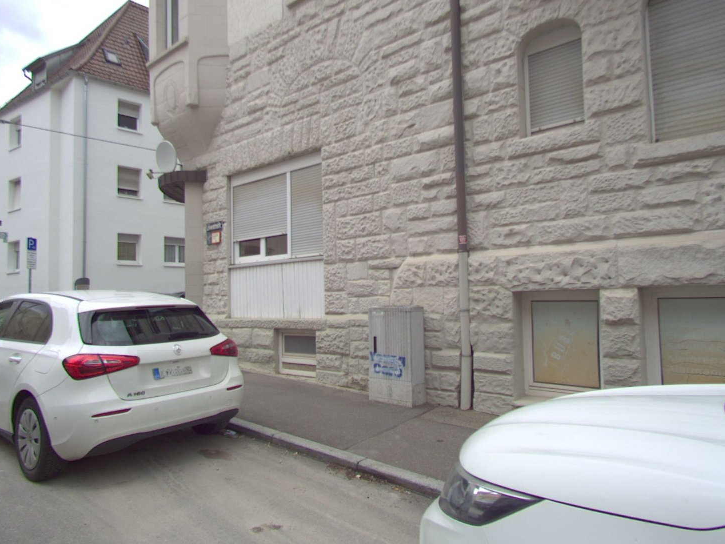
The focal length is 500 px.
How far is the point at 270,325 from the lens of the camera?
7.57m

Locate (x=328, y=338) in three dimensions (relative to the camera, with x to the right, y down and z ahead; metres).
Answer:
(-0.47, 0.88, 6.76)

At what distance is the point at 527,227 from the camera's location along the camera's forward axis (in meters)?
5.26

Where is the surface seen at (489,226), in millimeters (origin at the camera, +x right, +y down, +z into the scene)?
(1379, -484, 5502)

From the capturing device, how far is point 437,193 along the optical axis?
590 centimetres

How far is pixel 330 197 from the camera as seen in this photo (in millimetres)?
6958

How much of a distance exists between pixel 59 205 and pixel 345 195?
1837 centimetres

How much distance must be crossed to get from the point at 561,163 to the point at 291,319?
4247 millimetres

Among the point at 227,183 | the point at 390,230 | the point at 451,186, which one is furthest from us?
the point at 227,183

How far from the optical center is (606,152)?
4789mm

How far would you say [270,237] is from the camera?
786 centimetres

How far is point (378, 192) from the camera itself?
21.1 ft

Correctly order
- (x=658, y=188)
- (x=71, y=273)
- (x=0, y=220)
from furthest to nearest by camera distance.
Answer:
(x=0, y=220) → (x=71, y=273) → (x=658, y=188)

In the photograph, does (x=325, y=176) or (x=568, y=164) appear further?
(x=325, y=176)

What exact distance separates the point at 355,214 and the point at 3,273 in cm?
2259

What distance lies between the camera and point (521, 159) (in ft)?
17.4

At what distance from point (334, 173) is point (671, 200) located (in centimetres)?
396

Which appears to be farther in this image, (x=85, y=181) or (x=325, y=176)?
(x=85, y=181)

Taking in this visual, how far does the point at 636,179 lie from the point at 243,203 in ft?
19.1

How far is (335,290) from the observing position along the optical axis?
22.4ft

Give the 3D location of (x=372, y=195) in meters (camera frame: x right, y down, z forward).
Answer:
(0.13, -0.97, 6.49)

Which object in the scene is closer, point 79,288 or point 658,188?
point 658,188

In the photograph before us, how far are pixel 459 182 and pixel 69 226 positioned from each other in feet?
61.1
